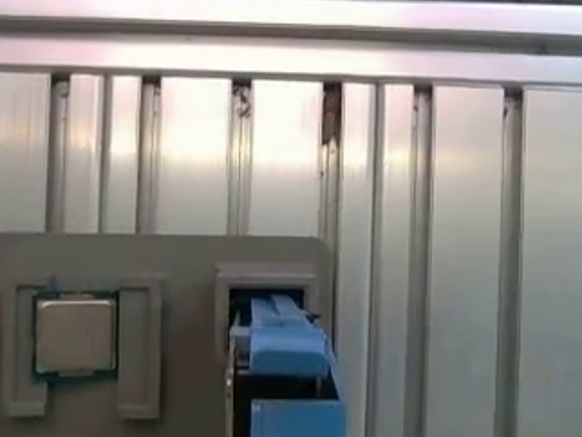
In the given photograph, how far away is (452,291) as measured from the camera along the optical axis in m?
0.318

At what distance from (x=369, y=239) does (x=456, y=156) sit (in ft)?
0.174

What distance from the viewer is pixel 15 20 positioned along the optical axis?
0.311m

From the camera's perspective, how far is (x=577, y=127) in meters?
0.322

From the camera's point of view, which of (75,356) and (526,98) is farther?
(526,98)

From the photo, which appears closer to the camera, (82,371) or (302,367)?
(302,367)

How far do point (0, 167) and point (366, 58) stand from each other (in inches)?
6.60

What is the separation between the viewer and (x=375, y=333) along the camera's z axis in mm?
316

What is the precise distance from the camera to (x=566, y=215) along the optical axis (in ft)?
1.054

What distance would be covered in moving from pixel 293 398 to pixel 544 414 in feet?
0.665

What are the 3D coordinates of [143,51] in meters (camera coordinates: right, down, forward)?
(-0.065, -0.074, 0.314)

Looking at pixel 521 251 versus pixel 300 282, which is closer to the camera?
pixel 300 282

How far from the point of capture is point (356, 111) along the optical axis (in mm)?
317

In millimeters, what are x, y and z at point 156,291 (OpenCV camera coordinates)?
(-55, 30, 294)

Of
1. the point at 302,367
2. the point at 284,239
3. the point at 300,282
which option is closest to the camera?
the point at 302,367

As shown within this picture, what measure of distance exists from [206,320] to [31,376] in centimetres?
7.6

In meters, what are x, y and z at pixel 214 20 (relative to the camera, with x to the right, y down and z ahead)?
(-0.034, -0.087, 0.313)

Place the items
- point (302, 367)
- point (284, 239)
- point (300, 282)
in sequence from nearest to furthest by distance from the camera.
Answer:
point (302, 367), point (300, 282), point (284, 239)

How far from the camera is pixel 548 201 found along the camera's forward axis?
0.321 meters

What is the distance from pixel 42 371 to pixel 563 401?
0.224 meters

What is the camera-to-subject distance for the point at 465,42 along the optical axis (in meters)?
0.323

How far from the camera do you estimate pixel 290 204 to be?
12.42 inches
